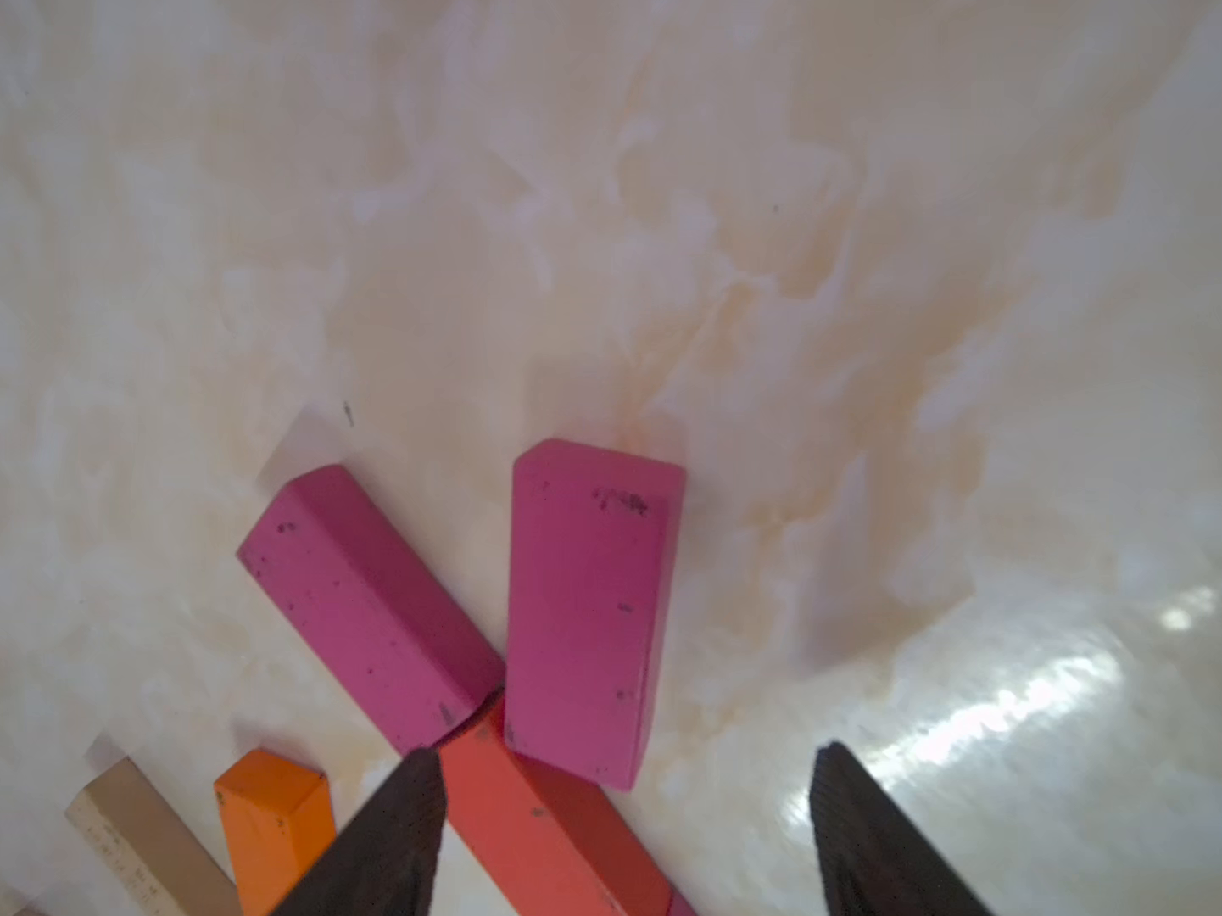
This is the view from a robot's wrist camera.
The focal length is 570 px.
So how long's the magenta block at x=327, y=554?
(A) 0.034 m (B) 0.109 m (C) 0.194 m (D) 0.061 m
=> D
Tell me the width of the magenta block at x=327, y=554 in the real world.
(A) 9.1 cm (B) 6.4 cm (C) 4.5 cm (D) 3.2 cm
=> D
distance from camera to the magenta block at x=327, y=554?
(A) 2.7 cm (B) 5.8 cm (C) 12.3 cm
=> C
